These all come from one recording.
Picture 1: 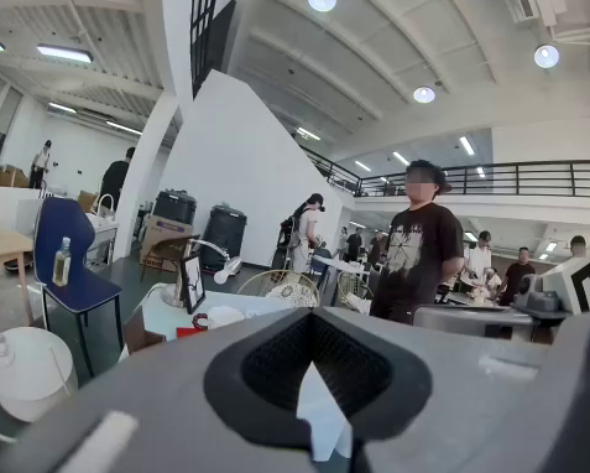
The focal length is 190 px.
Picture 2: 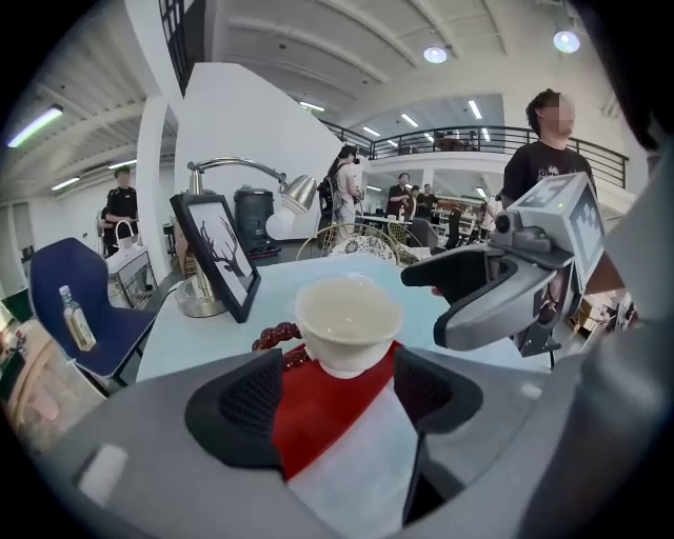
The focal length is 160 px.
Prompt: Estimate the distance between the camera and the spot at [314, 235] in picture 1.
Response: Roughly 2.2 metres

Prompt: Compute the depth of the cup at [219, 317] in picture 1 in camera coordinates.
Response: Roughly 0.5 metres

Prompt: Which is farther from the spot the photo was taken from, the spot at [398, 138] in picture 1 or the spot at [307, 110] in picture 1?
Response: The spot at [307, 110] in picture 1

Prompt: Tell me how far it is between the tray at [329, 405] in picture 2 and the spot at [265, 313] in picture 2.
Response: Roughly 0.2 metres

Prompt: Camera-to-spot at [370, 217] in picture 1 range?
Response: Roughly 5.3 metres

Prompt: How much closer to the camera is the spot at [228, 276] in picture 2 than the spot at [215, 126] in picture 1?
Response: 2.7 metres

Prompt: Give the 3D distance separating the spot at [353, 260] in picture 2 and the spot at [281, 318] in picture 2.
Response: Roughly 0.3 metres

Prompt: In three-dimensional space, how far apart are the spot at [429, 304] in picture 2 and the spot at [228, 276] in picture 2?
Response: Roughly 0.4 metres

